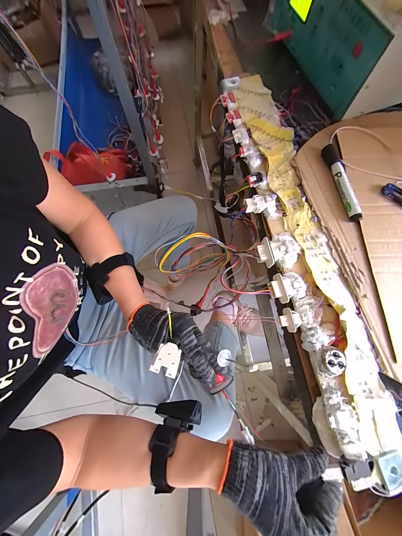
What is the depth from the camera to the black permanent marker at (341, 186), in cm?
33.0
